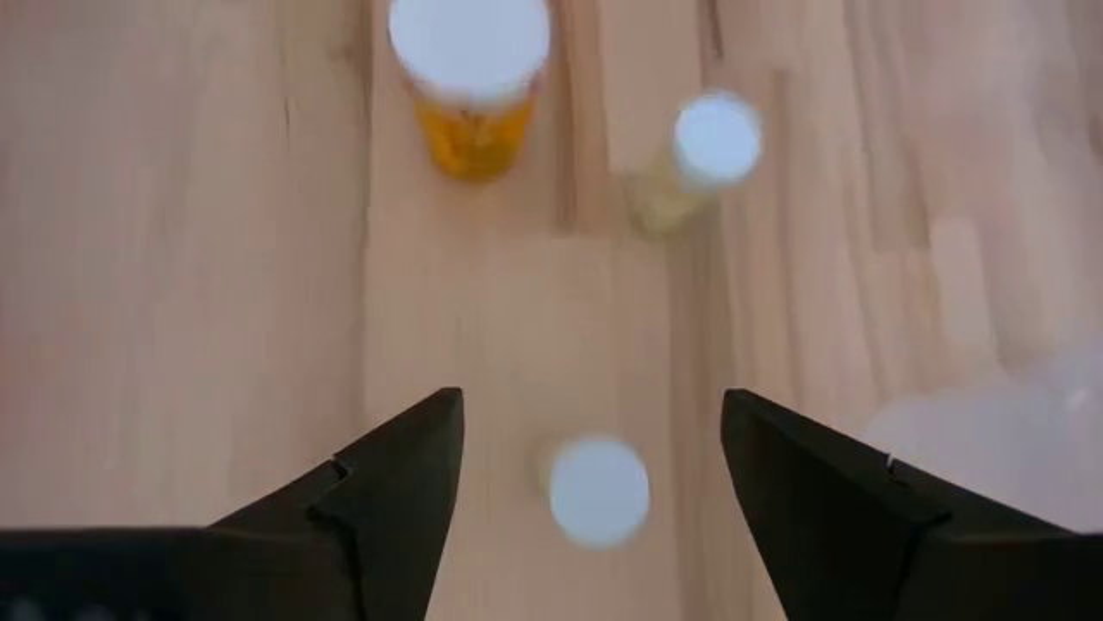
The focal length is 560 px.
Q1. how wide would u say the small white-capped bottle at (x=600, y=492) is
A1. 2.6 cm

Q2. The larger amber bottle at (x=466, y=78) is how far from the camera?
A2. 15.2 cm

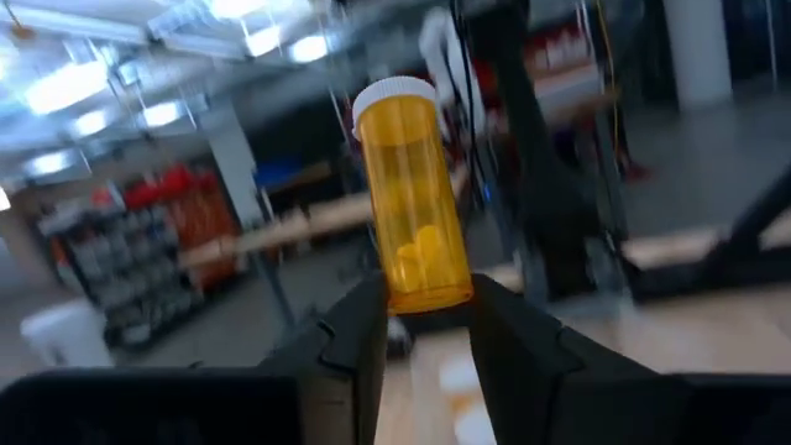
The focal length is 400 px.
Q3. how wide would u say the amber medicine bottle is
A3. 2.2 cm

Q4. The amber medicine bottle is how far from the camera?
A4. 10.4 cm

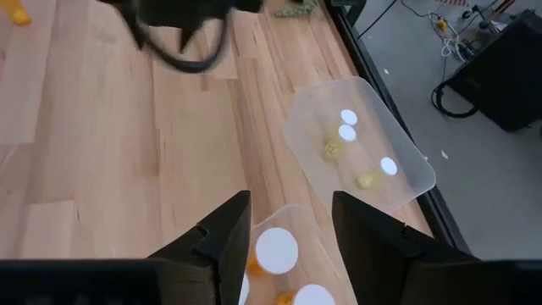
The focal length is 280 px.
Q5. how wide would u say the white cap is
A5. 4.3 cm

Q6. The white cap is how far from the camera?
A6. 27.5 cm

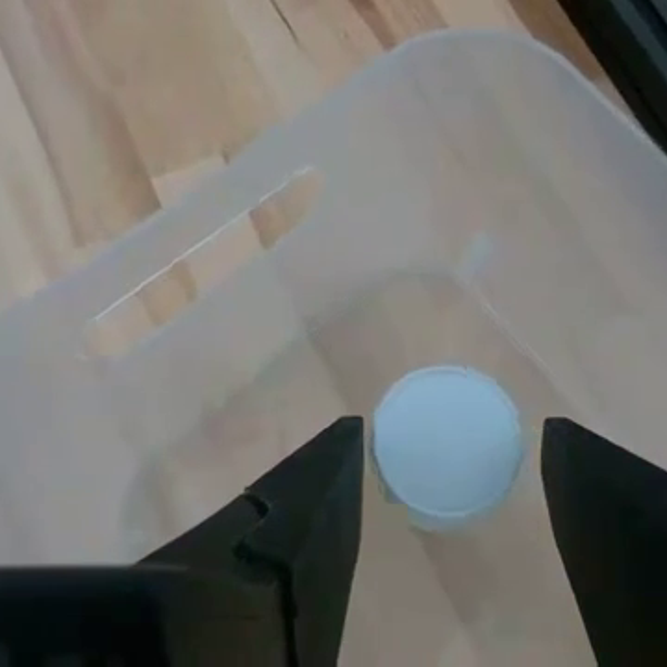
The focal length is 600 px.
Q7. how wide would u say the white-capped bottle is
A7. 2.7 cm

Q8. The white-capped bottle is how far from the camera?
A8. 10.5 cm

